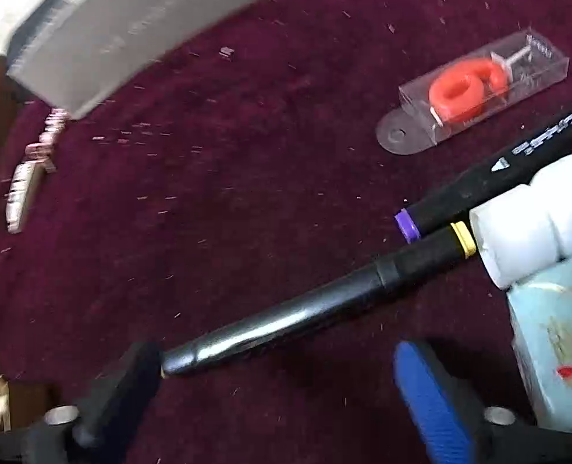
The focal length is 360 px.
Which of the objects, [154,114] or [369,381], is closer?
[369,381]

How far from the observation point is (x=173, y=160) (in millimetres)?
215

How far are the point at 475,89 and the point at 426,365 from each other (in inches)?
4.57

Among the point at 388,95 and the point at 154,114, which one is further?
the point at 154,114

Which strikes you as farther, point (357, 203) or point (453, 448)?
point (357, 203)

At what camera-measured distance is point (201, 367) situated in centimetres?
14.5

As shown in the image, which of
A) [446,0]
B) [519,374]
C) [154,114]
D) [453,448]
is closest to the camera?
[453,448]

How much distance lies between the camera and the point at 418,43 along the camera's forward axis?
0.166 meters

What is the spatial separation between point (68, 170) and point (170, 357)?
0.764 ft

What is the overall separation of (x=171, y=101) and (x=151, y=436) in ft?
0.724

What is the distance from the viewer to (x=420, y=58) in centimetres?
16.2

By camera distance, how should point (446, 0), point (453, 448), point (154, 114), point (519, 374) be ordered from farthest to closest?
point (154, 114)
point (446, 0)
point (519, 374)
point (453, 448)

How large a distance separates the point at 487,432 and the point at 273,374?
92mm

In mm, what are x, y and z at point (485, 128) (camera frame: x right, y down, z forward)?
(86, -45, 133)

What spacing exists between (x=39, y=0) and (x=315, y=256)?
5.375 ft

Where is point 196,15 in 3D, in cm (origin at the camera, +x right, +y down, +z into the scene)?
(-7.1, -17.7, 24.7)

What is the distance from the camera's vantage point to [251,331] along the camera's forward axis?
0.136 m

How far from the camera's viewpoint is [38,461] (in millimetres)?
48

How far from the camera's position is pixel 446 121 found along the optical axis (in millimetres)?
135

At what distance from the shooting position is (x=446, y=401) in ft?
0.247

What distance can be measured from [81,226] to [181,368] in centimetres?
15.8

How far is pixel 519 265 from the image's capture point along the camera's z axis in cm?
9.1

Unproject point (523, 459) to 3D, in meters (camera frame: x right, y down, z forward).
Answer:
(0.051, 0.047, 0.051)
